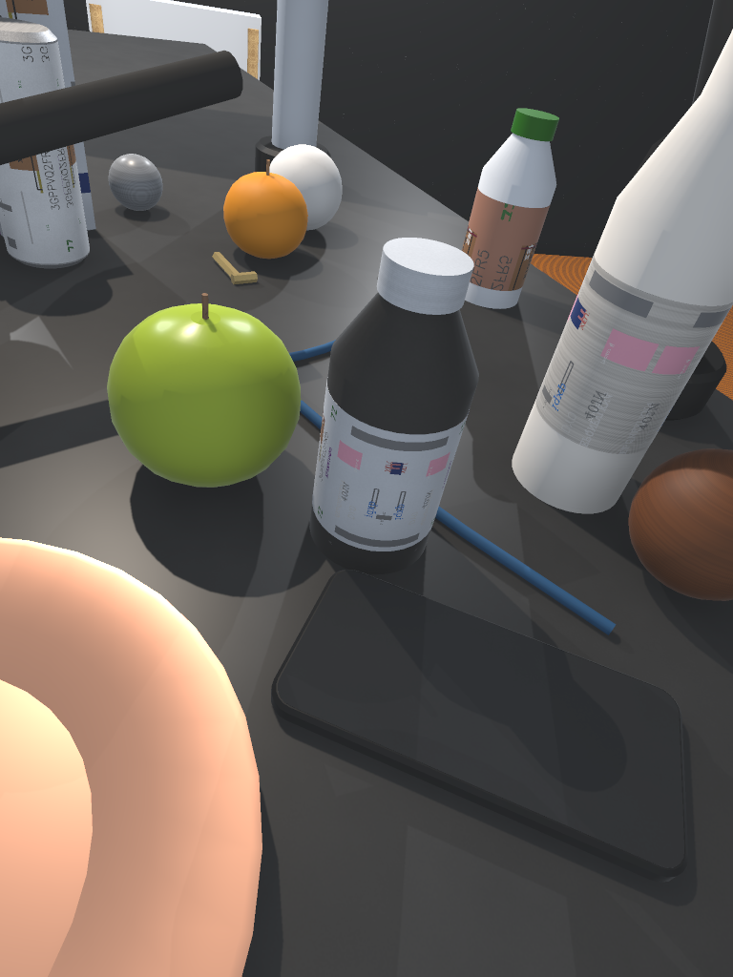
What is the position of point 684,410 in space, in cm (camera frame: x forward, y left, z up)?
(38.7, -20.3, 5.0)

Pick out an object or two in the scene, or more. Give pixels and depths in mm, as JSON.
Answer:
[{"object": "hex key", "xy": [233, 272], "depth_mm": 445}]

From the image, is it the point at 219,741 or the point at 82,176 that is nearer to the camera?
the point at 219,741

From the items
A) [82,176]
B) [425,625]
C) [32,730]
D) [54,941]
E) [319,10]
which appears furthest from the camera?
[319,10]

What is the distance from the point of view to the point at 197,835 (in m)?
0.166

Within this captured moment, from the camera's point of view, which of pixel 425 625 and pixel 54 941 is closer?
pixel 54 941

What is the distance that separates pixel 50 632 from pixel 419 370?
15.3cm

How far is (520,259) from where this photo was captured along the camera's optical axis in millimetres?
459

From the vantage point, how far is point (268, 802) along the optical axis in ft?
0.615

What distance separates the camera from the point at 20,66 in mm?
343

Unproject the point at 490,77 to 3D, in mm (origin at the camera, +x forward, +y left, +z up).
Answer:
(2473, -504, 1674)

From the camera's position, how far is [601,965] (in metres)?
0.169

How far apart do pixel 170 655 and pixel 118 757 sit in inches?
1.29

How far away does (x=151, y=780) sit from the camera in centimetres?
17.8

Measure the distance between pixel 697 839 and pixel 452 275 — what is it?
0.653 feet

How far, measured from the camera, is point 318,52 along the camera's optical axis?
55.8 centimetres

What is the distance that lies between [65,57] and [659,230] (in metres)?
0.404

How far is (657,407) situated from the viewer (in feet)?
0.888
